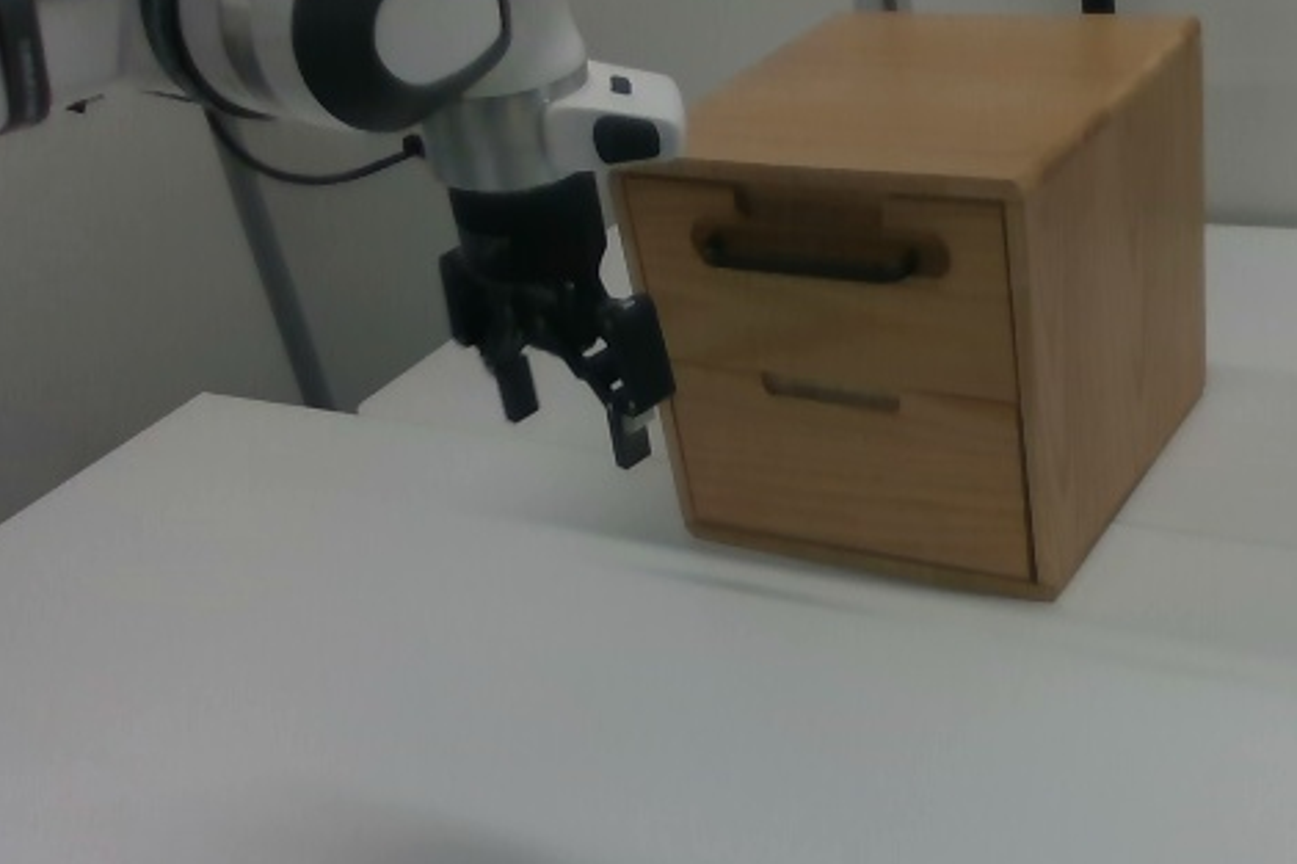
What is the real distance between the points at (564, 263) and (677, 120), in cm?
9.5
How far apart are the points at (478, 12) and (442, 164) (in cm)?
10.7
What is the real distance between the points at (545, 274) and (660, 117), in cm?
10.2
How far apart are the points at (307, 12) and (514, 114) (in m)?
0.129
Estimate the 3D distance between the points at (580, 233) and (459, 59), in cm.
13.8
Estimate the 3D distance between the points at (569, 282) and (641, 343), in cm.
4.8
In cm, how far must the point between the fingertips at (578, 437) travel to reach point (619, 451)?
5.1
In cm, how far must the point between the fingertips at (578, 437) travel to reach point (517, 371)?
5.3
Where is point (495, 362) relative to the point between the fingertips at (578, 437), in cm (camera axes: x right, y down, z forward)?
-4.5, -4.2, -0.9
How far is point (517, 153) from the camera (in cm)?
81.3
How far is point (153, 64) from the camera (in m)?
0.750
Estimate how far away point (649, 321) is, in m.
0.875
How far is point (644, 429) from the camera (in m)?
0.918
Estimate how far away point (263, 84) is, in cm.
72.1
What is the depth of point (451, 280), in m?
0.935
